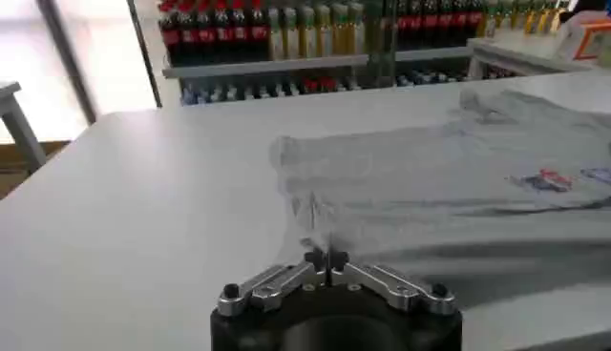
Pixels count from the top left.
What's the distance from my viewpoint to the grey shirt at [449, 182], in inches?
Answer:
Close to 14.2 inches.
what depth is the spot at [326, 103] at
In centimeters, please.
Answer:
The depth is 64.7 centimeters.
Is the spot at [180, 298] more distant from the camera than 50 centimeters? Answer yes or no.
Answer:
No
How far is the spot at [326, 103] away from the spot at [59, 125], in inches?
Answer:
They're about 85.2 inches apart.
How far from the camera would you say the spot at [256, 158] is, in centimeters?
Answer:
Close to 45.0 centimeters.
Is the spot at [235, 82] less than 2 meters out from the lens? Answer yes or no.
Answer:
Yes
